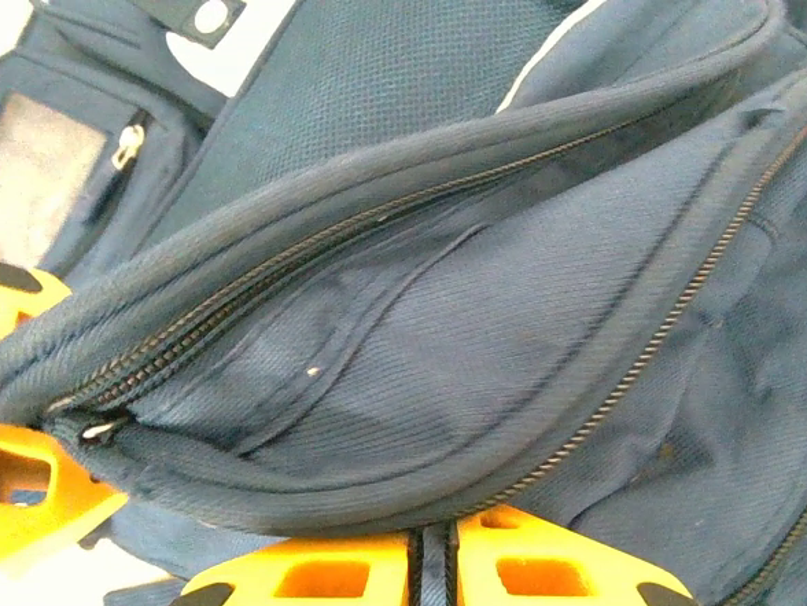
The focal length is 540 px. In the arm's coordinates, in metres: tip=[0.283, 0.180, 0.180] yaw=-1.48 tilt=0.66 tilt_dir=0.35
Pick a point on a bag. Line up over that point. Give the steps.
Bag: pixel (524, 253)
Going straight down, the gripper lands at: (435, 521)
Gap right in the image: about 0.017 m
Gap up in the image: about 0.044 m
Image right, in the arm's axes = (cos(yaw), sin(yaw)) = (cos(-1.48), sin(-1.48)) = (0.091, -0.996)
Image up, in the arm's axes = (-sin(yaw), cos(yaw)) = (0.996, 0.091)
Move = gap right * image right + gap up * image up = 0.017 * (0.091, -0.996) + 0.044 * (0.996, 0.091) = (0.045, -0.013) m
Target = tip + move = (0.283, 0.180) + (0.045, -0.013) = (0.328, 0.167) m
Length of the move = sqrt(0.045^2 + (-0.013)^2) = 0.047 m
Lined up already (within 0.02 m)? 0.047 >= 0.02, so no
